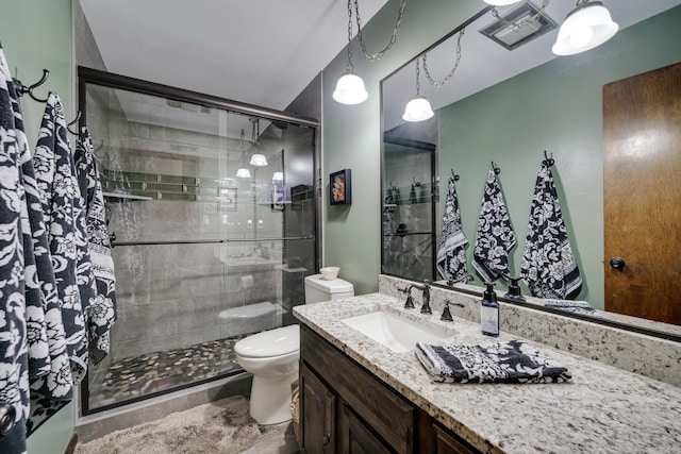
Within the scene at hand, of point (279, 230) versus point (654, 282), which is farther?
point (279, 230)

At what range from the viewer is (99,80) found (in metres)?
1.65

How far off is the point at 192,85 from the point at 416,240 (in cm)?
250

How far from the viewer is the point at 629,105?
74 cm

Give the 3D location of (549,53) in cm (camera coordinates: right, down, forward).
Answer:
(69, -57, 90)

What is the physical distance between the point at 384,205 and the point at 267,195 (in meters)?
1.34

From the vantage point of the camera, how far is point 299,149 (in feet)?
8.43

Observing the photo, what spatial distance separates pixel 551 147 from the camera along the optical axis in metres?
0.90

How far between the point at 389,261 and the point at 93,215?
1551 mm

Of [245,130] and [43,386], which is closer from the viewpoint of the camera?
[43,386]

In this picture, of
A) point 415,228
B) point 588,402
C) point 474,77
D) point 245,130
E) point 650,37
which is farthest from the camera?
point 245,130

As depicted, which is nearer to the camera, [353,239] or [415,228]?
[415,228]

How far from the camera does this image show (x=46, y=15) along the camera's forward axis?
3.84 feet

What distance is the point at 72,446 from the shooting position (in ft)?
4.82

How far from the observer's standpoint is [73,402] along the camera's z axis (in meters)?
1.54

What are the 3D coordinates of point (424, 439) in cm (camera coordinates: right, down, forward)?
(20, 51, 65)

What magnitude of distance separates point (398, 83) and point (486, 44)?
1.69 feet

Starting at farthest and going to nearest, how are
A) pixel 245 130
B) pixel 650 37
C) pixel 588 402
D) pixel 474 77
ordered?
pixel 245 130
pixel 474 77
pixel 650 37
pixel 588 402

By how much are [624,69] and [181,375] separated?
9.48ft

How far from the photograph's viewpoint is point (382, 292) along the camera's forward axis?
163cm

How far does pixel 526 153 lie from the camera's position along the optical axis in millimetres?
976

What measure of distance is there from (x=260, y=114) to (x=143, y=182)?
1160 millimetres

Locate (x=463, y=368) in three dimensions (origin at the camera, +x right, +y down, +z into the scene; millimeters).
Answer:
(308, 355, 684)
